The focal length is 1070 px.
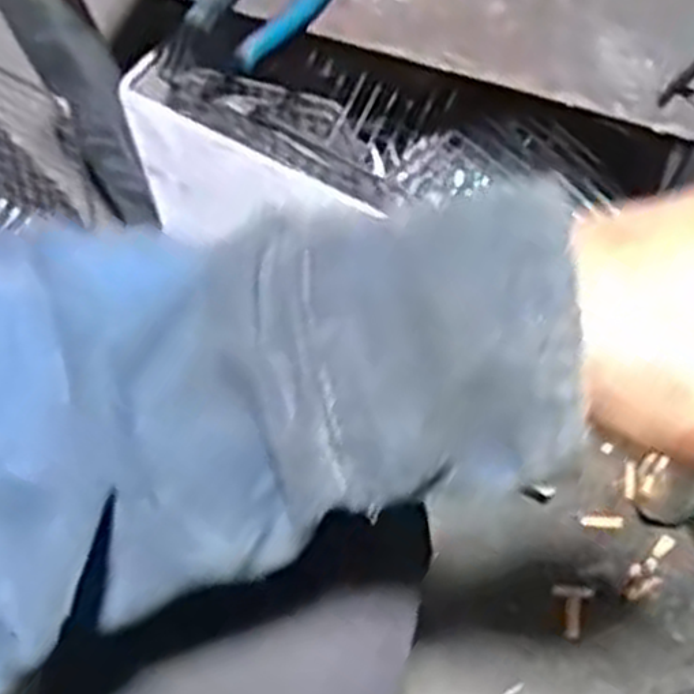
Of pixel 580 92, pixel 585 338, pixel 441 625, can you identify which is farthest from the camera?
pixel 441 625

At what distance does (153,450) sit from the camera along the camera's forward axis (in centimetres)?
24.3

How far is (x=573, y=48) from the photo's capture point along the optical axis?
0.596 m

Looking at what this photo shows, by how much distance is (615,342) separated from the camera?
0.226 meters

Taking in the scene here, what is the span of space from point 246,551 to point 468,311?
8.7 cm

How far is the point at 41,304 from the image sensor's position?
24.6 cm

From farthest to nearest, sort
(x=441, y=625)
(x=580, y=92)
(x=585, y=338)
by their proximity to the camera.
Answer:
(x=441, y=625) → (x=580, y=92) → (x=585, y=338)

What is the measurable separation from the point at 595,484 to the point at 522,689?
17.7 cm

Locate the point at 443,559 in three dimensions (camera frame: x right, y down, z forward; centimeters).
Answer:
(7.6, 16.8, 83.3)

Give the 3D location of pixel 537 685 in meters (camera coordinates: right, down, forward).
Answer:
(0.148, 0.263, 0.805)

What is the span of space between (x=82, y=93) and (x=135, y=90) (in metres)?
0.050

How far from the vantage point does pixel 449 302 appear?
230 mm

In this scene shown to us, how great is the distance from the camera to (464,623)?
2.703ft

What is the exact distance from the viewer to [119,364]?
234mm

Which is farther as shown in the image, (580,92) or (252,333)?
(580,92)

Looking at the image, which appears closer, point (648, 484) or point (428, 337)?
point (428, 337)

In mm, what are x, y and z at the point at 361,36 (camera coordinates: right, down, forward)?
(10, -169, 614)

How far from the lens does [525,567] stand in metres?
0.830

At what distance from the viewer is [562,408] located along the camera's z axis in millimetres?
229

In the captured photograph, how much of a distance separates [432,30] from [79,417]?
1.388 ft

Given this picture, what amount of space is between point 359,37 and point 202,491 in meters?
0.420

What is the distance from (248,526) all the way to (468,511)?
595 millimetres
